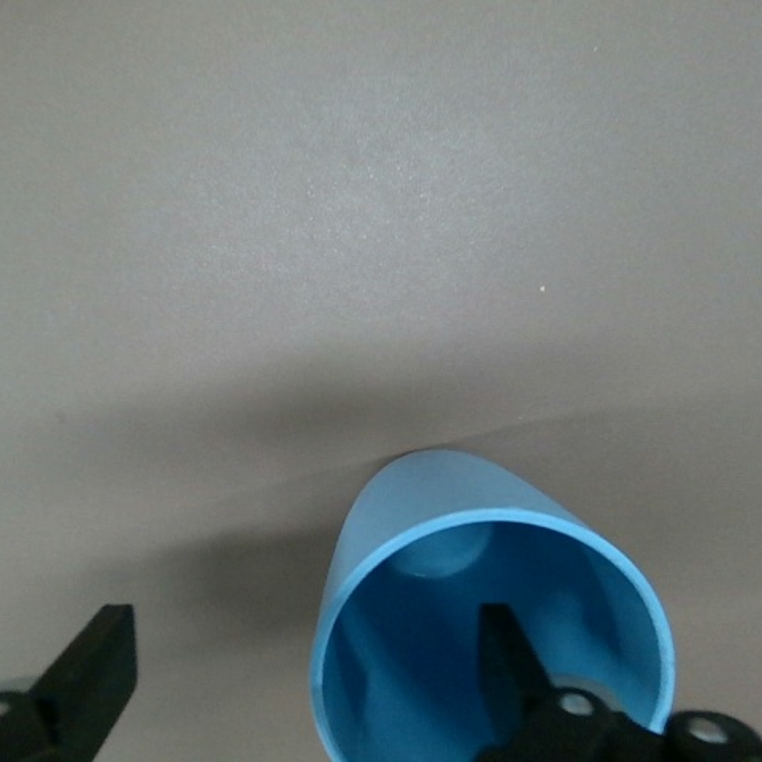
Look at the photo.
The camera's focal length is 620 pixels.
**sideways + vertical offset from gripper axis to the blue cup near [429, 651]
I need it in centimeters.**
It's 3.8 centimeters right and 2.8 centimeters down in the gripper's frame.

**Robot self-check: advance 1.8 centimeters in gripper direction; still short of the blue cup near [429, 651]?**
Yes

